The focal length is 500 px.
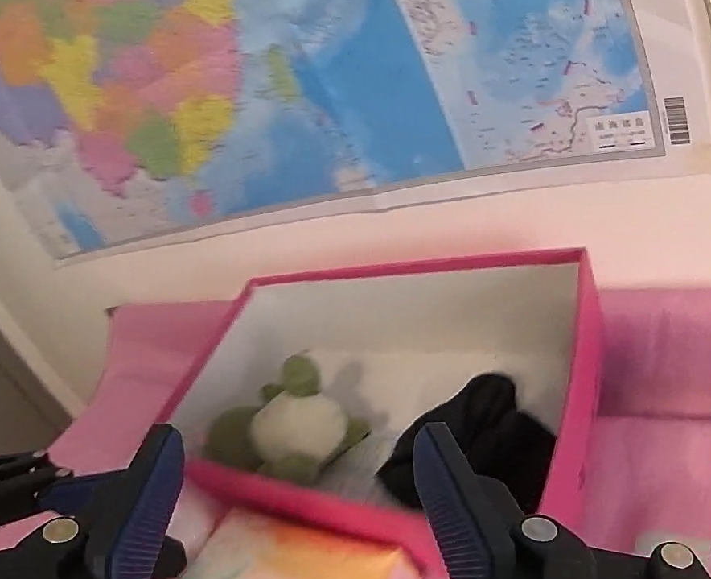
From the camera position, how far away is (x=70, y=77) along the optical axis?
43.0cm

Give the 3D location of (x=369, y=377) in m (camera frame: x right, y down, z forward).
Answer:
(0.012, 0.073, 0.409)

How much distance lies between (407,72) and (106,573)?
0.299 meters

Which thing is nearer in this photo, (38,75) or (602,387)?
(602,387)

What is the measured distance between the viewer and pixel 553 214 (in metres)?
0.305

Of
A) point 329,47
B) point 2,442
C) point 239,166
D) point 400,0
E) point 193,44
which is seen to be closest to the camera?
point 400,0

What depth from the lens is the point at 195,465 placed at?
28.2 centimetres

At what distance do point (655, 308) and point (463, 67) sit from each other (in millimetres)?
193

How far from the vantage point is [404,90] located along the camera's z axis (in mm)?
298

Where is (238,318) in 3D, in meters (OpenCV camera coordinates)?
(-0.098, 0.024, 0.408)

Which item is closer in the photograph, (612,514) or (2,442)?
(612,514)

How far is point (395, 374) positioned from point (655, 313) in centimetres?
20.9

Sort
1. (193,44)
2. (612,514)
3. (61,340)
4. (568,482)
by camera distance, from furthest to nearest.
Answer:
(61,340) → (193,44) → (612,514) → (568,482)

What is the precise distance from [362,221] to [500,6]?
0.659 ft

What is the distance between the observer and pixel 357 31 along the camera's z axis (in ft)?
0.929

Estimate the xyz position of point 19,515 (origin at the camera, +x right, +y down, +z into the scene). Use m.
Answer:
(-0.146, 0.101, 0.166)

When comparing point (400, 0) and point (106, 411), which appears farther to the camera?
point (106, 411)

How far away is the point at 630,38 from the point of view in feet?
0.690

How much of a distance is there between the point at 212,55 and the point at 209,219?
0.181 m

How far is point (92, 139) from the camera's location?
482 mm

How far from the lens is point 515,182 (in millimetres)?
304

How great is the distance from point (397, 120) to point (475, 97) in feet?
0.186

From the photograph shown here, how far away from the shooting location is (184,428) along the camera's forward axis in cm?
35.4
